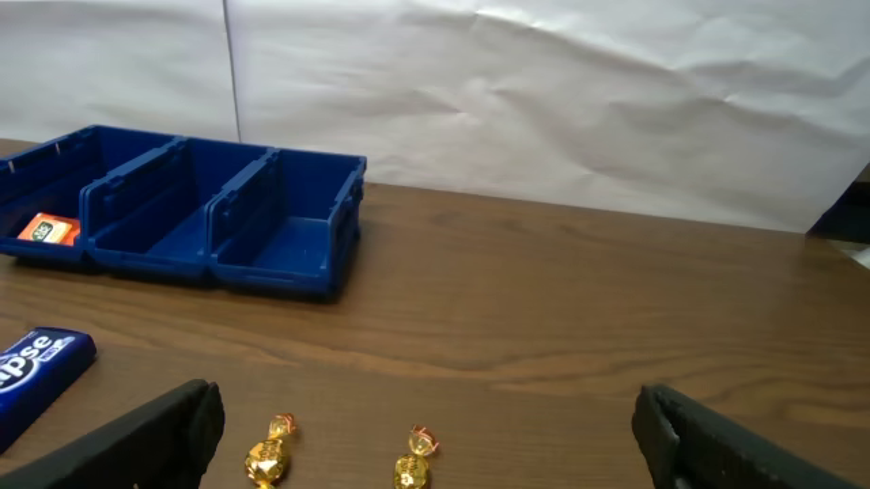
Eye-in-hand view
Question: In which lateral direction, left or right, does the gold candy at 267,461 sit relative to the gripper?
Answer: Left.

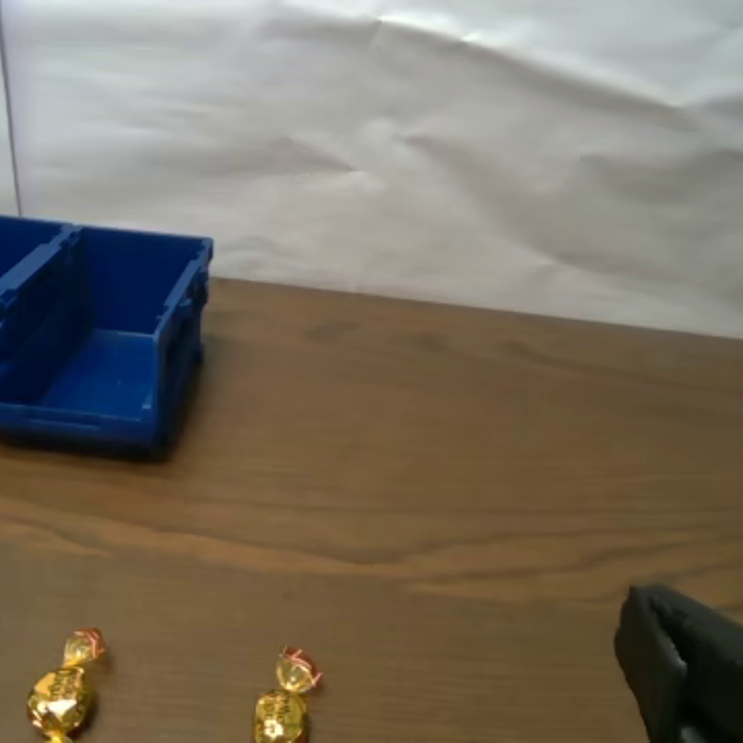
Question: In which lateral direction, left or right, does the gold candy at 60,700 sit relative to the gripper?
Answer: Left.

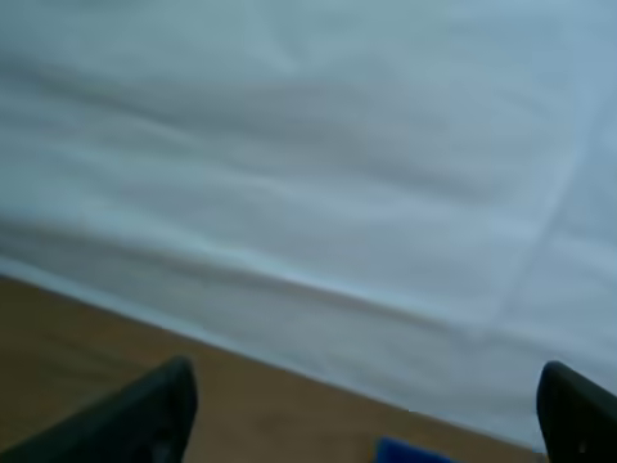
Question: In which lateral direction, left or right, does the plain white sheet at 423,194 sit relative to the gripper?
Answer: Right.

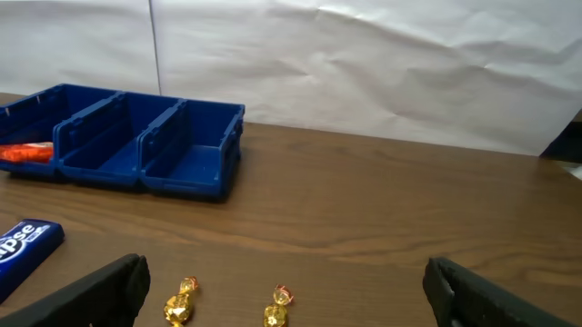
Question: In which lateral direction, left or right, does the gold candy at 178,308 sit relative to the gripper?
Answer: Left.

